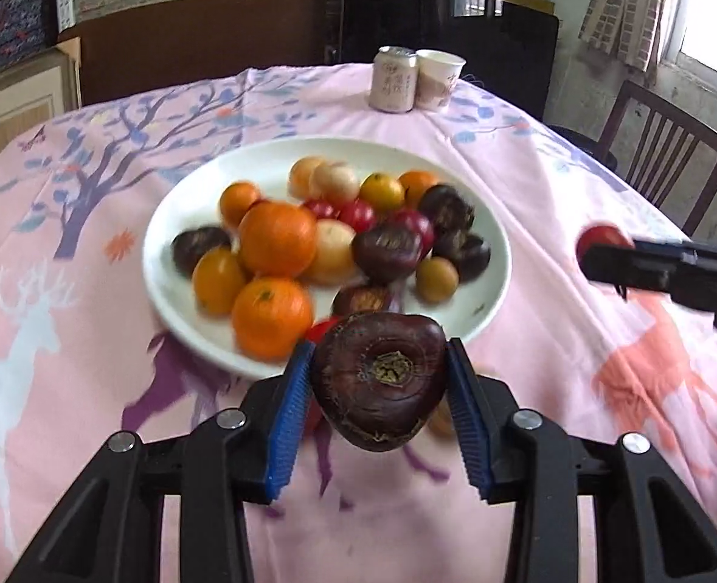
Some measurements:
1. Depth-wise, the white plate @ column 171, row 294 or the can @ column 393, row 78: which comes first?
the white plate
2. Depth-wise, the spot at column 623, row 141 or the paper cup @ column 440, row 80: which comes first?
the paper cup @ column 440, row 80
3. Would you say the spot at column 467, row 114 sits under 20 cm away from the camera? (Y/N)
N
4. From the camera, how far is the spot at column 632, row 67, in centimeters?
97.0 cm
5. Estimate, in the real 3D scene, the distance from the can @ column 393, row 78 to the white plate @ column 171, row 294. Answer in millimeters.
411 mm
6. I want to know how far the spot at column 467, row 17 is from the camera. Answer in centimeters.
102.6 cm
